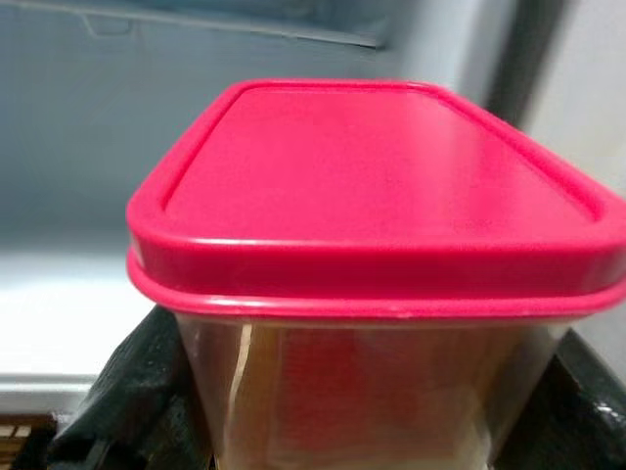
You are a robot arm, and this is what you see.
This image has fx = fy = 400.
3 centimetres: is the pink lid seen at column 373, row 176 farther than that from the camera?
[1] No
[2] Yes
[2]
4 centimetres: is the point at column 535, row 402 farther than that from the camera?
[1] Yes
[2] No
[1]
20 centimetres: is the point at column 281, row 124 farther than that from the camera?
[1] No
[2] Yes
[1]
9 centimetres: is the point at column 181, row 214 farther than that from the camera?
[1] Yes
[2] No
[2]
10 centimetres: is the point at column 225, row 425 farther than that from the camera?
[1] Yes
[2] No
[2]
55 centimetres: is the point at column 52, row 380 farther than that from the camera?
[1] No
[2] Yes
[1]
